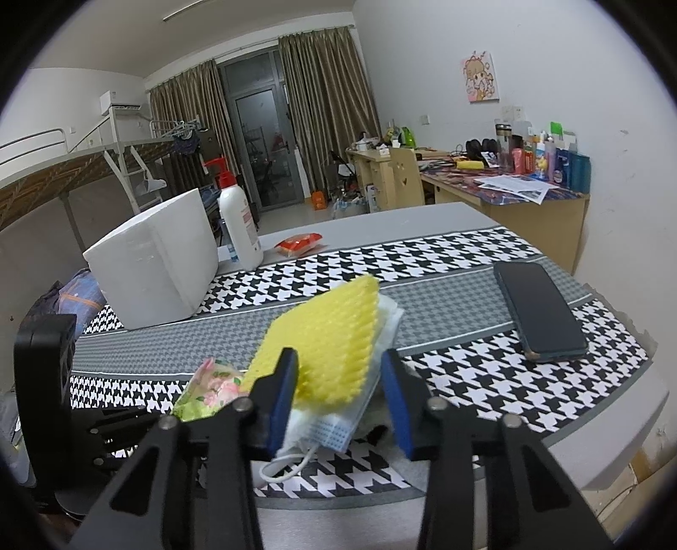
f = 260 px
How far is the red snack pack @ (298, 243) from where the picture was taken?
426 mm
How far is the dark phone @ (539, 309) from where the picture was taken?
209 mm
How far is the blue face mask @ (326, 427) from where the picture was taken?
110 mm
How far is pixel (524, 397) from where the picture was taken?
155 mm
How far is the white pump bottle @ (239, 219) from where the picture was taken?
384 mm
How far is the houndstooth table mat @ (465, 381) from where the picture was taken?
185 mm
